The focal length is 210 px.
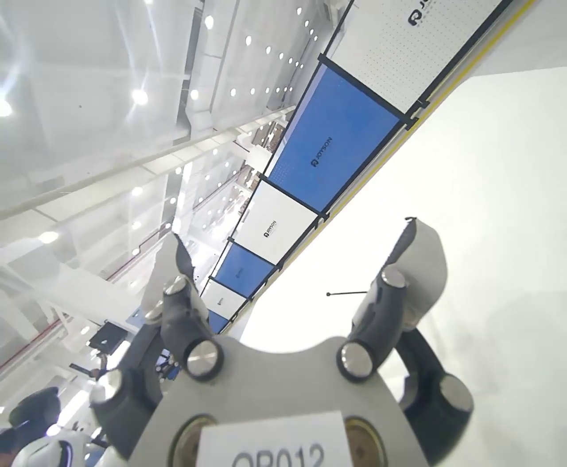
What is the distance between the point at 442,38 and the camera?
1.490m

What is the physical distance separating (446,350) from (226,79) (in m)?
7.124

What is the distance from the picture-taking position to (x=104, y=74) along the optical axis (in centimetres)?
353.4

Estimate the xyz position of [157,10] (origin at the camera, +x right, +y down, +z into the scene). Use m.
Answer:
(-2.361, -3.875, 3.552)

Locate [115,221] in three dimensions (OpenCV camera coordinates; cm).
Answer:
(-436.7, -6.7, 500.2)

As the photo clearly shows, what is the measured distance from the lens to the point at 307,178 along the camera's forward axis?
253.3 centimetres

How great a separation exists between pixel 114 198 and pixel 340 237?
5.679 metres

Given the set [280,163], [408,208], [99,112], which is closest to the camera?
[408,208]

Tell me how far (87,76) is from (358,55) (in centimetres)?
451.2

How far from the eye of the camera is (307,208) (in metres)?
2.784

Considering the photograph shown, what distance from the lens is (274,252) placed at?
10.911 feet

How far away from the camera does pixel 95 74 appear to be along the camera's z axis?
341.7 centimetres

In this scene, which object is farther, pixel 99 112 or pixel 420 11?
pixel 99 112

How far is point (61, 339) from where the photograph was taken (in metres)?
4.528

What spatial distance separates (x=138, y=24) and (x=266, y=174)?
3825mm

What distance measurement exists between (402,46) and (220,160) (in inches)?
236.19

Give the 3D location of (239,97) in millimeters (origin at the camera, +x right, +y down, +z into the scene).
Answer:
(-1538, -4145, 6449)

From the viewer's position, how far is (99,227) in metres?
4.695

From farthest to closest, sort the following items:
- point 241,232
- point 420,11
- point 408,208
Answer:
point 241,232 > point 420,11 > point 408,208

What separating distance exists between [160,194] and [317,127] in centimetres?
544.7

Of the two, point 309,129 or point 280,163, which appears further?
point 280,163

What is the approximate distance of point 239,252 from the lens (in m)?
3.521
